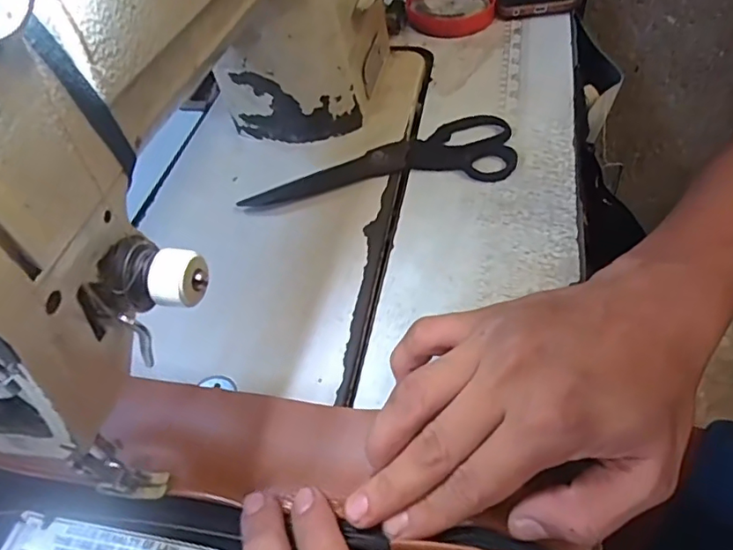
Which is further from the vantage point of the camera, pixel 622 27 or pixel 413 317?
pixel 622 27

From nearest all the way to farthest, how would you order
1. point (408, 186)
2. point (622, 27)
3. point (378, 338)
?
point (378, 338) < point (408, 186) < point (622, 27)

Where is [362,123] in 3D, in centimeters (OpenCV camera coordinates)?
(-0.2, -11.8, 43.7)

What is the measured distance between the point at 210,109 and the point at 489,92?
0.24 m

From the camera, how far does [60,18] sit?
0.16 metres

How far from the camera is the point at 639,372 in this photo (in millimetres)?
213

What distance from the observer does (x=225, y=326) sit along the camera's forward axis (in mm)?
333

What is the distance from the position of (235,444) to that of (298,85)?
0.24 metres

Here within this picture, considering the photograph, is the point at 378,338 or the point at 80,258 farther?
the point at 378,338

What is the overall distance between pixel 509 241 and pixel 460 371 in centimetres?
14.5

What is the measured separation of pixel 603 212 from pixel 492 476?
32.8 cm

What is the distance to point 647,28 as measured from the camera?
2.440 ft

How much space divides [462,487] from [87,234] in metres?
0.16

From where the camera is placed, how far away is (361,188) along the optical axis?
1.281 feet

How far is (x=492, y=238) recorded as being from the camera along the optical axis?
0.35 meters

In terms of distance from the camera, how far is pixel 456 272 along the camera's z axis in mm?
338

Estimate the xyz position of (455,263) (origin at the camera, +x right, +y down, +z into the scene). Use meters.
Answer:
(0.055, -0.007, 0.342)

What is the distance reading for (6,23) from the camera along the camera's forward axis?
14.0 cm

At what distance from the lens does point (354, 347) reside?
31.2cm

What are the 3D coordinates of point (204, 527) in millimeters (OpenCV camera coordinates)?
(-71, 112, 258)

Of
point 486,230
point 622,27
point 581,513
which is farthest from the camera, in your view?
point 622,27

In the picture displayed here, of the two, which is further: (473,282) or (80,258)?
(473,282)

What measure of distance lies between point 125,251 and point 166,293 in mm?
22
